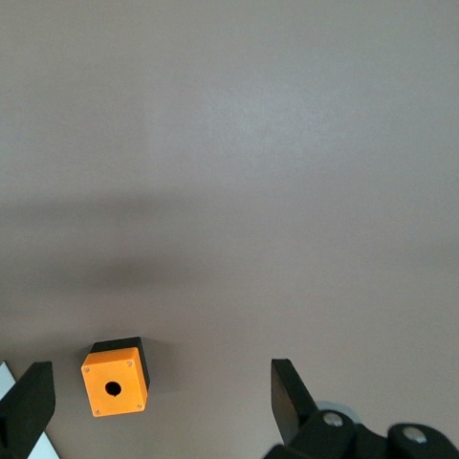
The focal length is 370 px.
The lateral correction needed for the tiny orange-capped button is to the left.
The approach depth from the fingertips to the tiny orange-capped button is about 30.9 centimetres.
